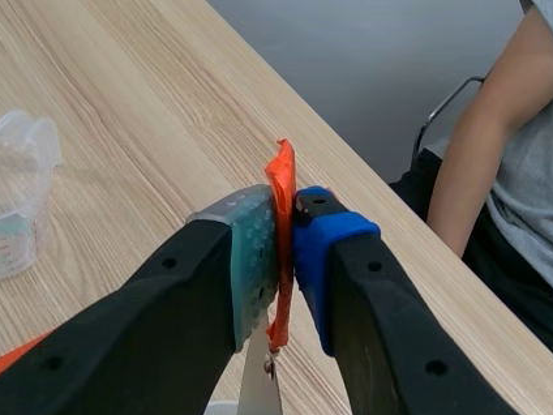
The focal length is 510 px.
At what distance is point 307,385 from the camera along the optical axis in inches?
16.32

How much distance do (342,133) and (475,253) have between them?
1.571 ft

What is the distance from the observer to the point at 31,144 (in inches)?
16.06

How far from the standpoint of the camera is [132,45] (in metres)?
0.612

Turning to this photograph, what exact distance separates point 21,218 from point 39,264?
7.5cm

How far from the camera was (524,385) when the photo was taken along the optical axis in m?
0.446

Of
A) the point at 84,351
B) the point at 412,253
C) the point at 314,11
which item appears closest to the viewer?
the point at 84,351

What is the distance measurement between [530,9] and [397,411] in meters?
0.722

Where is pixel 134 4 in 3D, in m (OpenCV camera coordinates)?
(-0.176, -0.255, 0.656)

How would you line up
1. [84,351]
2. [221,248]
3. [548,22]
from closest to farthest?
[84,351], [221,248], [548,22]

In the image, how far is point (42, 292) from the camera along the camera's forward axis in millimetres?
422

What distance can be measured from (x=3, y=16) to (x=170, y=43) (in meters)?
0.179

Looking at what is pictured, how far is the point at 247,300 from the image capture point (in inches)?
4.39

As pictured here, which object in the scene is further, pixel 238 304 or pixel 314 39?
pixel 314 39

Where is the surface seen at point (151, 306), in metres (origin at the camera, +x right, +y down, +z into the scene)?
(-0.018, 0.014, 0.078)

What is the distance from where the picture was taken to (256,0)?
0.903 m

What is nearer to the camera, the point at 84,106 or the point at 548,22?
the point at 84,106

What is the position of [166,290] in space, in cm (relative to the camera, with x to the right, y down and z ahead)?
(-1.7, 1.3, 8.2)

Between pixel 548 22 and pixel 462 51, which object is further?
pixel 462 51

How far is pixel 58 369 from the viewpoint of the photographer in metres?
0.067

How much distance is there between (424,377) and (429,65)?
983 mm

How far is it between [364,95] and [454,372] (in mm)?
1017

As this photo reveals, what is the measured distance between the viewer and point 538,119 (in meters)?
0.685
